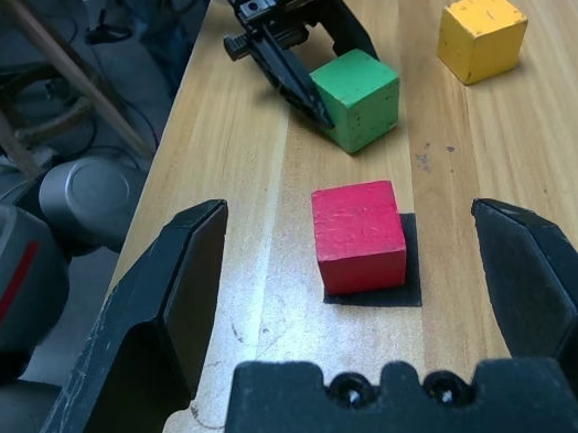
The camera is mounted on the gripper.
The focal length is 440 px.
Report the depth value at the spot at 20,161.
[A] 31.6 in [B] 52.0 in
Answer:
B
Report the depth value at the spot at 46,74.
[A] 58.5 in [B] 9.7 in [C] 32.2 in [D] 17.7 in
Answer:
A
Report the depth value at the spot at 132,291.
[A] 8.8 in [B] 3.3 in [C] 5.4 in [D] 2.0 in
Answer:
B
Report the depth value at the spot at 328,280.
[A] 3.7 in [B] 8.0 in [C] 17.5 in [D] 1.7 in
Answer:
B
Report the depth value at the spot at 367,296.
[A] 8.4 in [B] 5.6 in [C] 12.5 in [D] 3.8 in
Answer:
A
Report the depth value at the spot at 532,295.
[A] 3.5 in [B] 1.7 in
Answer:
A
